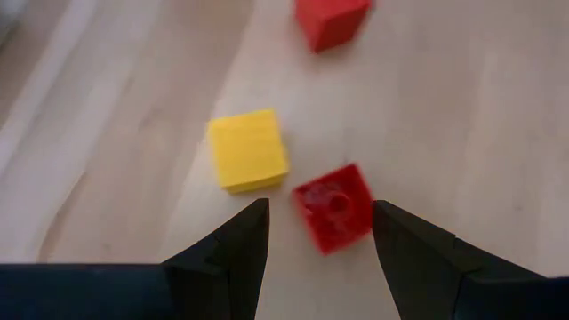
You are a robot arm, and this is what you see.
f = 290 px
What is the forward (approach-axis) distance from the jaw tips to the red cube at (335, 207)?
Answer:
1.8 centimeters
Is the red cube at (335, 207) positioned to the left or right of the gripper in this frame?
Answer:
Right
